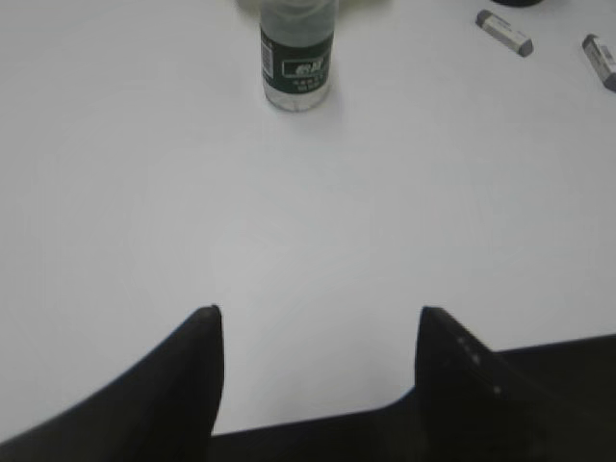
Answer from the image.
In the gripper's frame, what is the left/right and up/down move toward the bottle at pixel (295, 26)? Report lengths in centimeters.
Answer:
left by 1.3 and up by 7.6
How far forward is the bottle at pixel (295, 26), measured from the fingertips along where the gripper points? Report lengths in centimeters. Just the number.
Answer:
26.5
